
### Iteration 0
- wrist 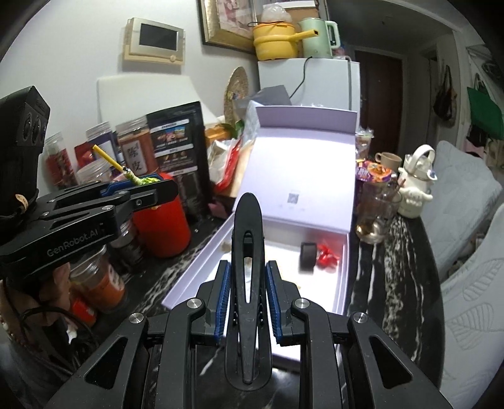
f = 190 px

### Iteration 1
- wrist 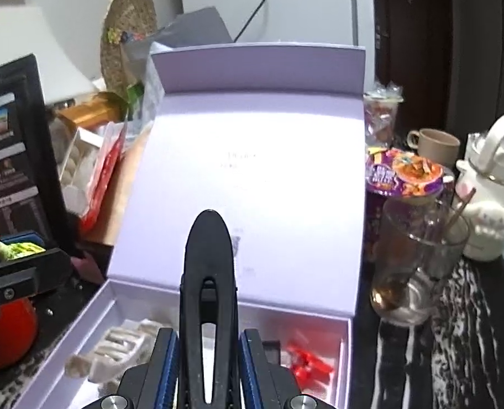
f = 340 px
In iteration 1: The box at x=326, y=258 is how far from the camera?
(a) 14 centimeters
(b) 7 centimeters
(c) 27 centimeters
c
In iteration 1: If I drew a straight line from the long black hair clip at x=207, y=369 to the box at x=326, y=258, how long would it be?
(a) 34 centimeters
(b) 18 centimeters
b
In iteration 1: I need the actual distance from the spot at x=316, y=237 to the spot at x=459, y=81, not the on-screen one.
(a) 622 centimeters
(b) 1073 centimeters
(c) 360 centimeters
c
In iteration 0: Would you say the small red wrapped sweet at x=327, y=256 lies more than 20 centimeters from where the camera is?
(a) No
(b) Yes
b
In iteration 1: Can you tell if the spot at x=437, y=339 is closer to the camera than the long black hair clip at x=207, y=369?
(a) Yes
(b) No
b
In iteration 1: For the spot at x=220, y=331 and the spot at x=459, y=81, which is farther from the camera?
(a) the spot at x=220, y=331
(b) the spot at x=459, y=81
b
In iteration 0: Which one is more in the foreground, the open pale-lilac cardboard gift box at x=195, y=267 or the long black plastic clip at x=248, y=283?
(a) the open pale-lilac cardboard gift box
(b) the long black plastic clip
b
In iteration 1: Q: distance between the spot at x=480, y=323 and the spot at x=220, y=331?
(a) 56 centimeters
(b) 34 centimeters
b
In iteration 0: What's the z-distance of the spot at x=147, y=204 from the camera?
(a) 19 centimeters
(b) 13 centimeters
b
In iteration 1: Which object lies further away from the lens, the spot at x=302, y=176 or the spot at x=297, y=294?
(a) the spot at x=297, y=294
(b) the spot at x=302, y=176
b
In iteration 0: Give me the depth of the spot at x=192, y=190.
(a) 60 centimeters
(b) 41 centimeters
b
